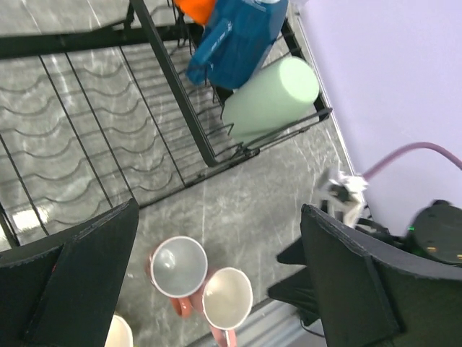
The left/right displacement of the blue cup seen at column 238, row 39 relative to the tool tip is 1.2 centimetres to the right.
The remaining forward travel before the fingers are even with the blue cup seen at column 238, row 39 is 20.8 centimetres.
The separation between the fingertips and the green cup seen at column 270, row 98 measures 17.3 centimetres.
